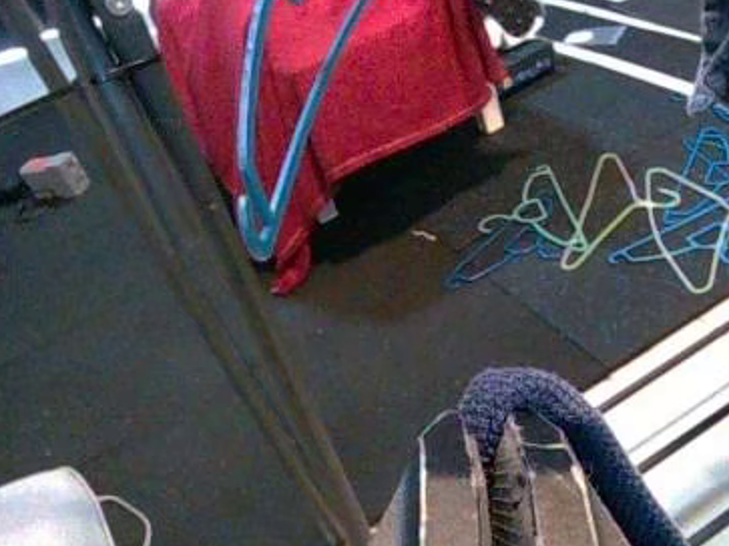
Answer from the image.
What's the distance to pixel (252, 304) from the camera position, in feet?
=> 1.5
What's the distance to pixel (657, 348) from the camera position, in feet?
=> 4.1
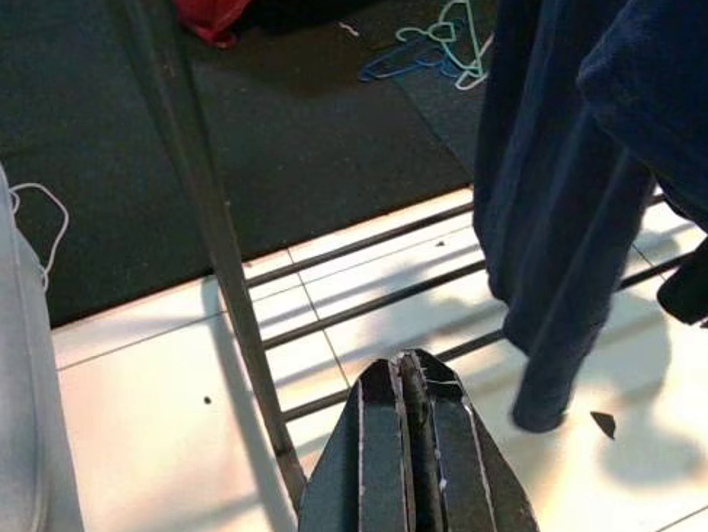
What's the distance to pixel (255, 513) from the camera position, in feet?
=> 2.5
What's the distance to pixel (281, 529) from the camera position, in feet?
=> 2.5
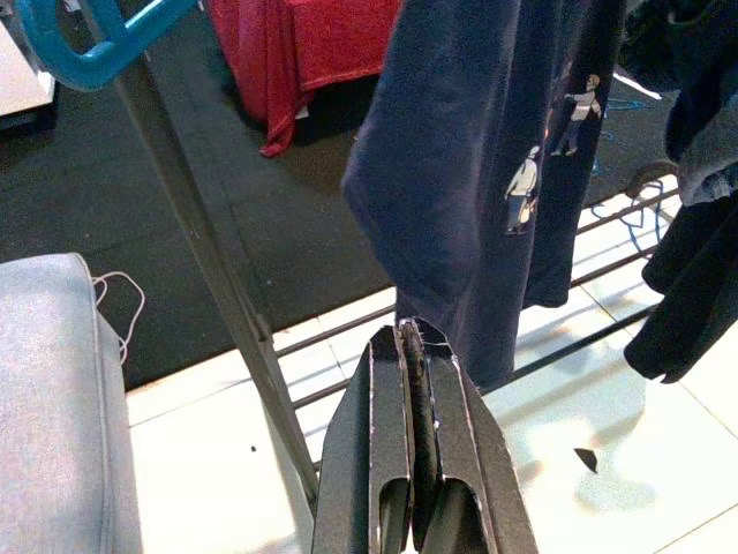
What's the distance to pixel (641, 77) from the camera position, in feet?
=> 1.5
What's the distance to pixel (439, 371) from the camera position, in feet?
=> 0.3
